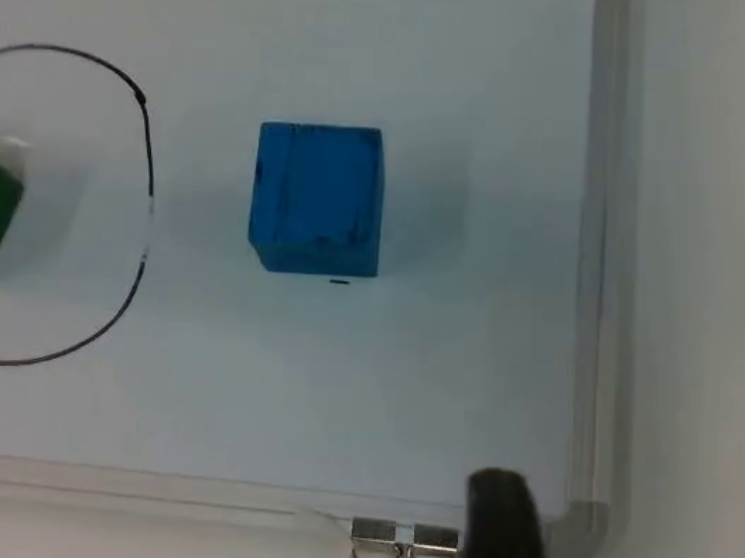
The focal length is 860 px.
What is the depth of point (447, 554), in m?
0.349
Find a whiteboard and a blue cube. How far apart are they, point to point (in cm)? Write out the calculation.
Whiteboard: pixel (410, 379), depth ≈ 37.1 cm
Blue cube: pixel (318, 174), depth ≈ 34.3 cm
Difference across the image ≈ 9.2 cm
Depth difference = 37.1 − 34.3 = 2.8 cm
Total distance = √(difference across the image² + depth difference²) = √(9.2² + 2.8²) = 9.6 cm
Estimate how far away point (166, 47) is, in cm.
42.2
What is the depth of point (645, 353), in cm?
37.4
